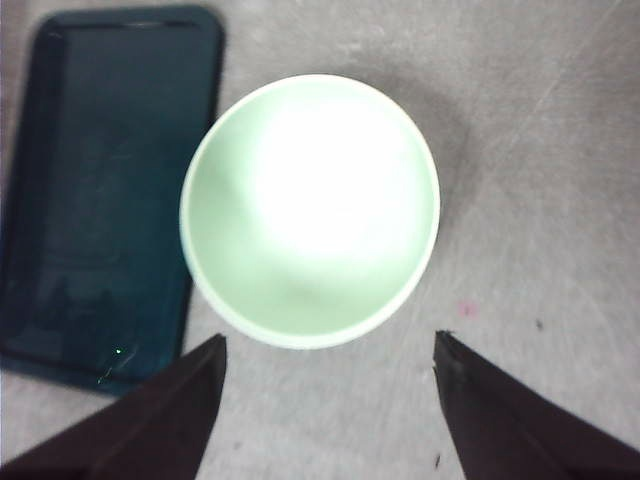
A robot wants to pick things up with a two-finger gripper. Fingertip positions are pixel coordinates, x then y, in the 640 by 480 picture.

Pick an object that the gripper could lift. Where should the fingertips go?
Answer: [[258, 344], [284, 284]]

